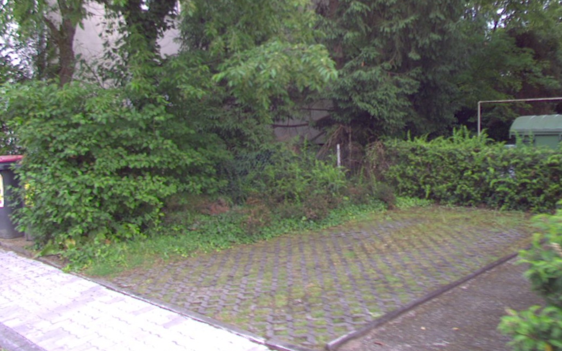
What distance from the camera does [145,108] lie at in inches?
257

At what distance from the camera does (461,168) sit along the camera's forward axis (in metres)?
8.83

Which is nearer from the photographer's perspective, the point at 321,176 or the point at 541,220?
the point at 541,220

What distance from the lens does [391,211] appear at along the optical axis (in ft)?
29.4

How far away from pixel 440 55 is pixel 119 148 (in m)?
6.60

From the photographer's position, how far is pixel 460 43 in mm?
10440

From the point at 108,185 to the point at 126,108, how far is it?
3.68 ft

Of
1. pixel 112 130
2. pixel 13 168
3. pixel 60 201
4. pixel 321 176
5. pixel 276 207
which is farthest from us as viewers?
pixel 321 176

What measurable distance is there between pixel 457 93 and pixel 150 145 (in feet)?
24.4

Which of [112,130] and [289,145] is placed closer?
[112,130]

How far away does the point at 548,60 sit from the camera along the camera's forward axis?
62.5 feet

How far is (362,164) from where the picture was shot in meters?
10.7

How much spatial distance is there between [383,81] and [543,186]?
12.2 feet

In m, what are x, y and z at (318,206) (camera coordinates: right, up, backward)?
(0.55, -0.44, -7.87)

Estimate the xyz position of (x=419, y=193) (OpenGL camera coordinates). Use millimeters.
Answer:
(2515, -320, -9712)

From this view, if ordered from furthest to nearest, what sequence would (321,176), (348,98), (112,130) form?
(348,98) > (321,176) > (112,130)

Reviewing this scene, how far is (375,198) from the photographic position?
29.5ft

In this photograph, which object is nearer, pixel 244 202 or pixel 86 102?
pixel 86 102

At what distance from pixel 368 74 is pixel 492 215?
3.27 metres

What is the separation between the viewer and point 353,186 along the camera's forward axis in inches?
357

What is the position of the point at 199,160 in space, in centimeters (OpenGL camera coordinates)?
(-105, 20, -721)

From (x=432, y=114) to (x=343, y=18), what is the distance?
13.7ft

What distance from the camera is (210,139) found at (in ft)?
25.7
